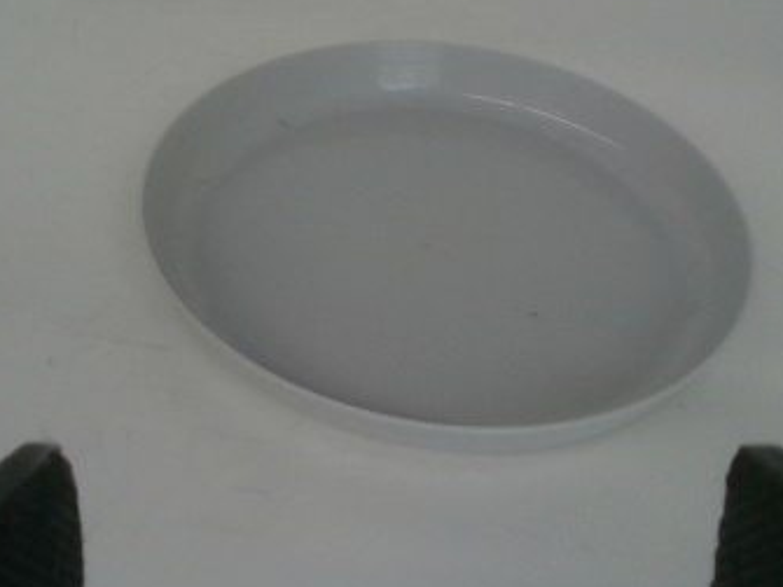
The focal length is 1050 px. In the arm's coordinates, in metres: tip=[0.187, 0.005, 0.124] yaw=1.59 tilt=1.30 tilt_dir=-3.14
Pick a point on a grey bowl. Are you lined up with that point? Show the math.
Grey bowl: pixel (447, 235)
Where the gripper would land, going straight down: below the image
Offset right in the image ≈ 0.030 m
Offset up in the image ≈ 0.193 m
Image right, in the arm's axes = (cos(yaw), sin(yaw)) = (cos(1.59), sin(1.59)) = (-0.019, 1.000)
Image up, in the arm's axes = (-sin(yaw), cos(yaw)) = (-1.000, -0.019)
Move = offset right × image right + offset up × image up = 0.030 × (-0.019, 1.000) + 0.193 × (-1.000, -0.019) = (-0.194, 0.026) m
Goal = tip + move = (0.187, 0.005) + (-0.194, 0.026) = (-0.007, 0.031) m
Length of the move = √((-0.194)² + 0.026²) = 0.196 m
Lined up (within 0.02 m)? 0.196 ≥ 0.02, so no
